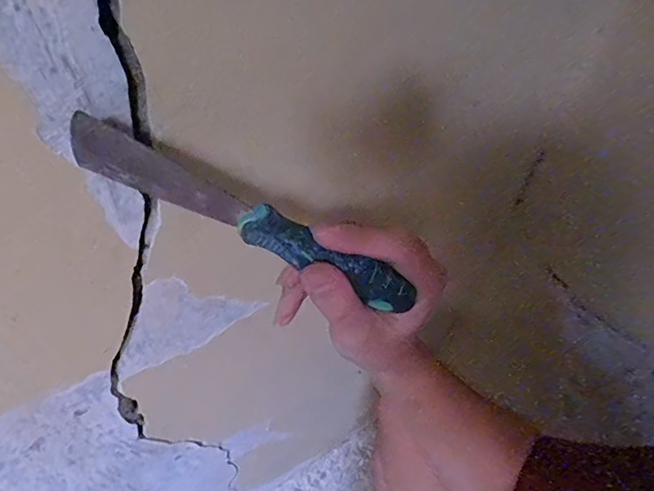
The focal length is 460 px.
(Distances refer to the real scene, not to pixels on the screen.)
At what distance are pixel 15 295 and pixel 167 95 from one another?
0.157 meters

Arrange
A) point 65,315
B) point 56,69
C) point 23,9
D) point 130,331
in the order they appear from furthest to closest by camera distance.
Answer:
point 130,331 → point 65,315 → point 56,69 → point 23,9

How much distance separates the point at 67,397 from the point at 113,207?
0.202 metres

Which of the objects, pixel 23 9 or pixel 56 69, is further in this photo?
pixel 56 69

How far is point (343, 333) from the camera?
28.8 cm

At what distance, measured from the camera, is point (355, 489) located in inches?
39.41

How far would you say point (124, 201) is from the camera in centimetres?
27.4

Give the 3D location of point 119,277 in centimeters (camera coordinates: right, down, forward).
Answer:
(-14.3, 2.2, 31.4)

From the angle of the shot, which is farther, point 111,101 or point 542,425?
point 542,425

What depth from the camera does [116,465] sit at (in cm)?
50.5

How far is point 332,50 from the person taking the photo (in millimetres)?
238

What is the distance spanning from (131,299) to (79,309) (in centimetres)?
3.4

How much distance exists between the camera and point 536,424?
37.4cm

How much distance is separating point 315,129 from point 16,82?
6.09 inches

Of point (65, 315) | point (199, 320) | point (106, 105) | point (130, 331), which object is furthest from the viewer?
point (199, 320)

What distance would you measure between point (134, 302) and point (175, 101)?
0.525 feet

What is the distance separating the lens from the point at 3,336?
0.293m

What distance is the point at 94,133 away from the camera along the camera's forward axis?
219 mm

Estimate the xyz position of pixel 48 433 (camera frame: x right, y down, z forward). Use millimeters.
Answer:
(-241, 163, 394)

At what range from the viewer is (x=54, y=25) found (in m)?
0.194

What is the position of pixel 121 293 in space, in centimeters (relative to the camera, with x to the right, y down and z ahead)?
(-14.7, 3.4, 32.5)

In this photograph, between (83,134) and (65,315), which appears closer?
(83,134)
